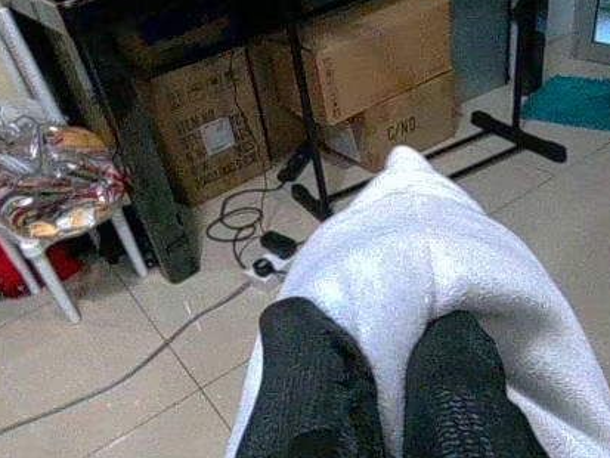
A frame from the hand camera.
> How far away from the viewer does point x=377, y=296 sit?
(A) 8 centimeters (B) 13 centimeters (C) 20 centimeters (D) 5 centimeters
(A)
> Using depth, how far is point x=377, y=296 from point x=129, y=393?
(A) 54 centimeters (B) 82 centimeters (C) 124 centimeters
(C)
> What's the z-distance of point x=268, y=144 from the camera?
(A) 301 centimeters (B) 508 centimeters (C) 178 centimeters
(C)
> What depth would a depth sensor at the camera report for point x=9, y=312?
(A) 310 centimeters (B) 152 centimeters (C) 36 centimeters (D) 74 centimeters
(B)
> Depth to the white fabric at x=457, y=263, please.
(A) 16 centimeters (B) 5 centimeters (C) 9 centimeters (D) 3 centimeters
(C)
> Could you estimate how far point x=129, y=393 is from the camera?
(A) 224 centimeters (B) 122 centimeters
(B)
> Where along the depth axis is point x=476, y=312, counting from the camera?
(A) 4 centimeters (B) 18 centimeters (C) 38 centimeters (D) 9 centimeters
(D)
